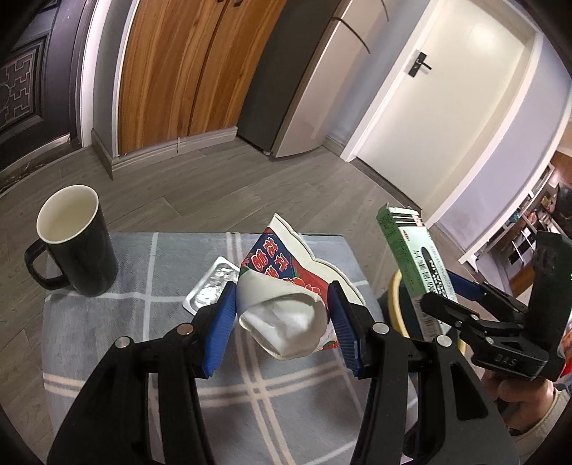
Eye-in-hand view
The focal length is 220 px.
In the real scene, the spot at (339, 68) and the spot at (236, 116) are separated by 558 mm, point to point.
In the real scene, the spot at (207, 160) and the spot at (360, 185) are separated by 881 mm, point to point.
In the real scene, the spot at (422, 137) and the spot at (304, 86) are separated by 1048 mm, point to point.
